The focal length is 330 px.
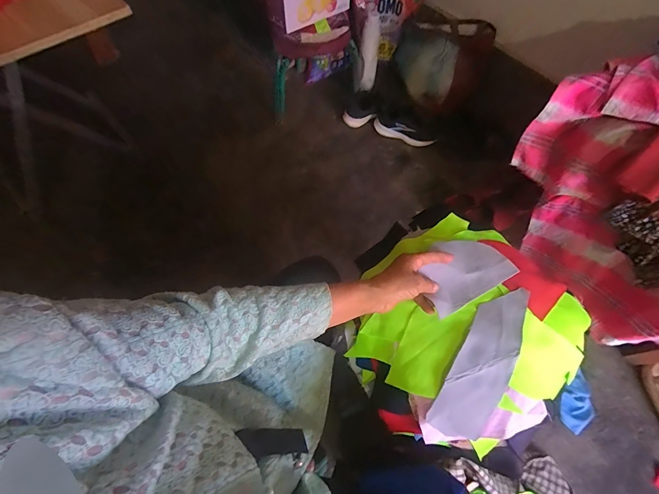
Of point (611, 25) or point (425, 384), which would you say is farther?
point (611, 25)

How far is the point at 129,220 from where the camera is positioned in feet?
3.686

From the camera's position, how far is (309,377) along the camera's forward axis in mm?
548

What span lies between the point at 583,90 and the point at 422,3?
0.723m

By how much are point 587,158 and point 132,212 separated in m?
1.288

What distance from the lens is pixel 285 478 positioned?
39.7 cm

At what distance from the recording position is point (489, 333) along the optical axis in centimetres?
46.4

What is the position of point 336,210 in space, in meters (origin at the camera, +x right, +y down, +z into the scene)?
(0.022, -0.121, 1.093)

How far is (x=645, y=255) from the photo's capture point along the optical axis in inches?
25.85

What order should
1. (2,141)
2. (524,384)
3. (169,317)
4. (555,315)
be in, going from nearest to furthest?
(169,317), (524,384), (555,315), (2,141)

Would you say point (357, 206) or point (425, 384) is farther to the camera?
point (357, 206)

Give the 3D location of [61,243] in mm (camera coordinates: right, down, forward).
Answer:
(-842, -12, 1042)

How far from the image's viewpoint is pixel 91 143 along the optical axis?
1056mm

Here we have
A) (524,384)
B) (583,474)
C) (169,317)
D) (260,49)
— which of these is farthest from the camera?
(260,49)

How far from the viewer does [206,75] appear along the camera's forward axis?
1.443 m

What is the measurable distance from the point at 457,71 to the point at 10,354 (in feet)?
4.305

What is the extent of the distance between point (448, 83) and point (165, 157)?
1038 millimetres

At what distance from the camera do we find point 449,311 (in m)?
0.478

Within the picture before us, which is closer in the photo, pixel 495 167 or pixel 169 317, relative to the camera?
pixel 169 317

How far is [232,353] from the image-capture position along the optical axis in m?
0.391

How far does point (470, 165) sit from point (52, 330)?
124.2 centimetres

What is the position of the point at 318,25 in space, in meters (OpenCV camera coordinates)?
(-0.035, -0.675, 1.010)

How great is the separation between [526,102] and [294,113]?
0.788m
